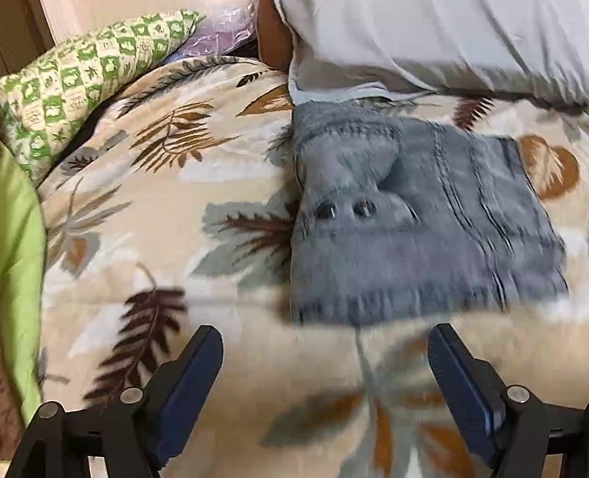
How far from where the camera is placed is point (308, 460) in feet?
0.544

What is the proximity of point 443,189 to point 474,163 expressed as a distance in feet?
0.185

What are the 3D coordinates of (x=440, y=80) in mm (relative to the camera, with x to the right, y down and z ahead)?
(201, -226, 382)

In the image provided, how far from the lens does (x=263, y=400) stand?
0.194 m

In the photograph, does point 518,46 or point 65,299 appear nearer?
point 65,299

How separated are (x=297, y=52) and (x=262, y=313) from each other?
368 mm

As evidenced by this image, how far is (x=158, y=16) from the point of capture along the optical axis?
1.547 feet

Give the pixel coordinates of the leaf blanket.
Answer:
(288, 424)

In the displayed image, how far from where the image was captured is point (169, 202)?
32.3cm

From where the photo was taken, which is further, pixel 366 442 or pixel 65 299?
pixel 65 299

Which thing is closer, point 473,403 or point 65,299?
point 473,403

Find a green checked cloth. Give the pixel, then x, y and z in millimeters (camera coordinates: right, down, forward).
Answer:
[94,73], at (-319, -255, 382)

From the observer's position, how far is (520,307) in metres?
0.208

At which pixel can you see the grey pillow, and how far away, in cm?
[446,10], 32.9 cm

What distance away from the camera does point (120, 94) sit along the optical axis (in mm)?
472

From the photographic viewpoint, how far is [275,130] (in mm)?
376

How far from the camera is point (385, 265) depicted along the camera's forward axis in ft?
0.590

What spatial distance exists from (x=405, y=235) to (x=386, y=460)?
0.144 meters

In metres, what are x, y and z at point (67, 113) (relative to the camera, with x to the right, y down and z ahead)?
(-0.343, -0.184, 0.367)

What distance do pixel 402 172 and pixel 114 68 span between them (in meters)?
0.468
